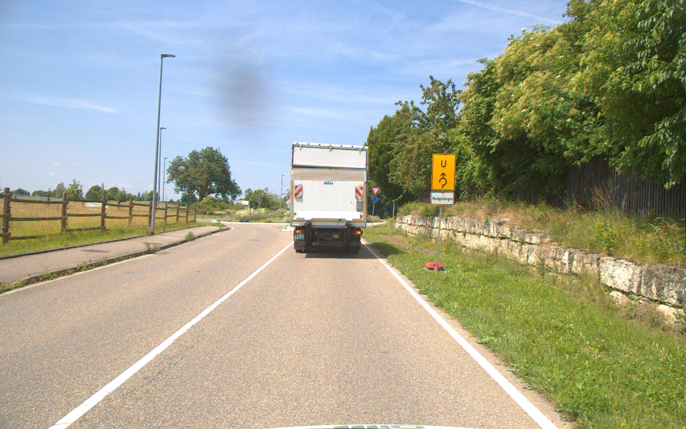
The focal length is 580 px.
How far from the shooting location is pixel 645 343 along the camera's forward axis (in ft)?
23.4

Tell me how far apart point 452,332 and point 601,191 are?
10.3 metres

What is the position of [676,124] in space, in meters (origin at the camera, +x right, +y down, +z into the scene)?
(4.40, -1.11, 7.75)

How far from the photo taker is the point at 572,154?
1513cm

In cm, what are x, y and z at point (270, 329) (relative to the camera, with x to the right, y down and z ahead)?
(-104, 150, 764)

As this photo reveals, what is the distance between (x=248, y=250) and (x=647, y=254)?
50.1 feet

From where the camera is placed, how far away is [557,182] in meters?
18.1

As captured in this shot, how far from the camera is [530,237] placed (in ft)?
48.3

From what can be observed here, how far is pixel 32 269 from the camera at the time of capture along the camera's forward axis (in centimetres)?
1241

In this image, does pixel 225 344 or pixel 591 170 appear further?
pixel 591 170

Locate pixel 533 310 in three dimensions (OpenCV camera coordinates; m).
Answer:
(2.92, 1.50, 9.10)

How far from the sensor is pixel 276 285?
12160mm

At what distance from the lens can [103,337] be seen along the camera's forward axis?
705 cm

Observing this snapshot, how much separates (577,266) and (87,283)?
986cm

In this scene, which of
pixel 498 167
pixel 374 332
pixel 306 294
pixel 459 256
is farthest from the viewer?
pixel 498 167

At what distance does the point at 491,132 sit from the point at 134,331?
14.2 m

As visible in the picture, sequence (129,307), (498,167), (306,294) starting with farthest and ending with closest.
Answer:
(498,167) > (306,294) > (129,307)

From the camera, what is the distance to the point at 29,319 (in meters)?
7.88

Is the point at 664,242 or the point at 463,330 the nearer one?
the point at 463,330

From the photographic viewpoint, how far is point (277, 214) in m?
66.3

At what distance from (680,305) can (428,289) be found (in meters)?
4.40

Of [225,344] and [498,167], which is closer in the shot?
[225,344]

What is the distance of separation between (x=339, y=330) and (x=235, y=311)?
2.16 m
